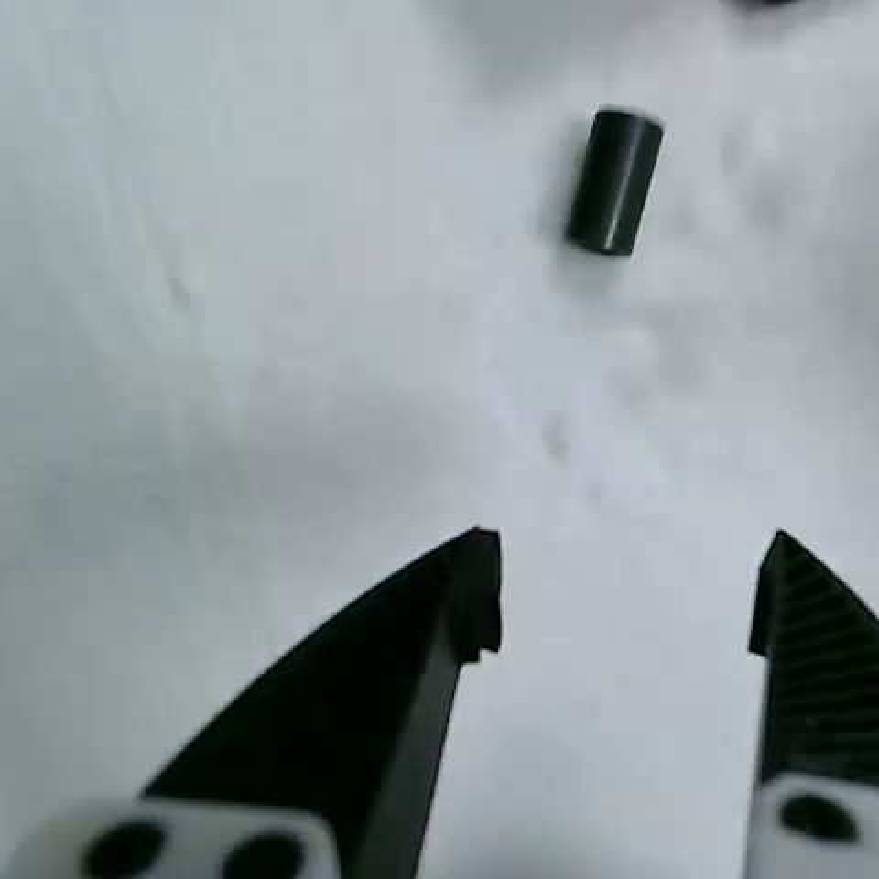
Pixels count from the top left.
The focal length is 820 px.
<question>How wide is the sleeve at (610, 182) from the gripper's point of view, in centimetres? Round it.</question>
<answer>Edge to edge, the sleeve at (610, 182) spans 2 cm.</answer>
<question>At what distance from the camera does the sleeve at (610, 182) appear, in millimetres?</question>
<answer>In camera coordinates, the sleeve at (610, 182) has a depth of 213 mm.</answer>
